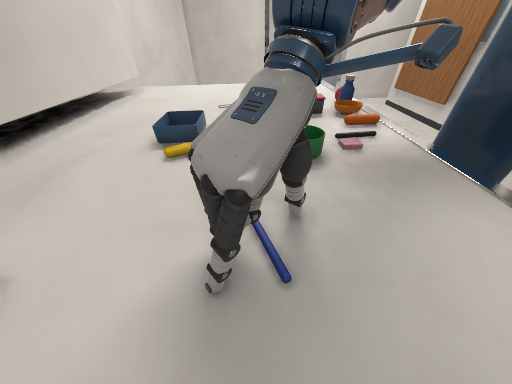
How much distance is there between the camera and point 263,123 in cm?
16.8

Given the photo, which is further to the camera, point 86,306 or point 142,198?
point 142,198

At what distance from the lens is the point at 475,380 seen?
163mm

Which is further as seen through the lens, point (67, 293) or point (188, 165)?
point (188, 165)

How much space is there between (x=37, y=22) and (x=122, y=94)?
49.0cm

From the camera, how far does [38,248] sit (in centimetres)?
28.0

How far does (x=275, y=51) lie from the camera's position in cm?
18.7

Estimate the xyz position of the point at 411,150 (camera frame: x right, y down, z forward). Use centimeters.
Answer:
(38.8, -10.4, 48.4)

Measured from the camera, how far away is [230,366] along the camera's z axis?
6.85 inches

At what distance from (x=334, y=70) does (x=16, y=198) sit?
58.2 cm

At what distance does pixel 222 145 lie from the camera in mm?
172

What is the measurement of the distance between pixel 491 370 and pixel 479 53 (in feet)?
10.80

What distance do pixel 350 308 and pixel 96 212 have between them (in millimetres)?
409

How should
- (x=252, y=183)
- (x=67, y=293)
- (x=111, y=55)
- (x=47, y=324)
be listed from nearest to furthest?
(x=252, y=183) < (x=47, y=324) < (x=67, y=293) < (x=111, y=55)

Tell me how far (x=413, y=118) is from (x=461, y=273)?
3.62 metres

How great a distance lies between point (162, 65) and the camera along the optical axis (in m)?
2.26

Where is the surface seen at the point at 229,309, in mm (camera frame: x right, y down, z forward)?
(-29, 128, 211)

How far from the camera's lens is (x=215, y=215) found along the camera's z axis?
0.19 metres

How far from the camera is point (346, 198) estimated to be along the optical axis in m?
0.35

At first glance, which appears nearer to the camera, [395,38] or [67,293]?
[67,293]

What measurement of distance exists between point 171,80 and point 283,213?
9.393ft

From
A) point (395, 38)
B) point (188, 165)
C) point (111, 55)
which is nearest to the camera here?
point (188, 165)

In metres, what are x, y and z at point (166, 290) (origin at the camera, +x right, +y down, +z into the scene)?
(-0.105, 0.116, 0.228)
